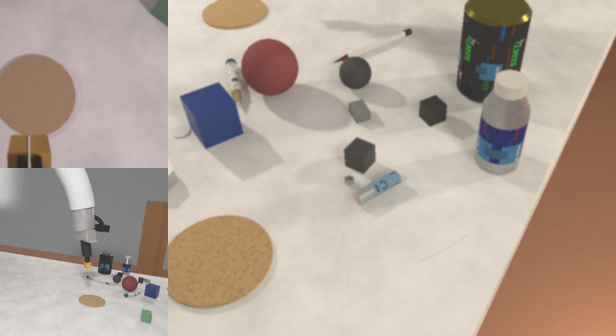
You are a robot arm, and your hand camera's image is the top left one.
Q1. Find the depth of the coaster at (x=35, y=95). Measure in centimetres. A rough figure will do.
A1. 23 centimetres

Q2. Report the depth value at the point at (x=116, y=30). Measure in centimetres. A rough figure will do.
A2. 26 centimetres

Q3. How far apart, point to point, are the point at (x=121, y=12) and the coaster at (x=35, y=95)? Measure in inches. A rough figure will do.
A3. 6 inches

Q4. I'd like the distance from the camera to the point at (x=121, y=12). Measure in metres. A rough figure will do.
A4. 0.27 metres

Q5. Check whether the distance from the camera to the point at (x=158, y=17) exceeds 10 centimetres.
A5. Yes

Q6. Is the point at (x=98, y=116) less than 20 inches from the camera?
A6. Yes

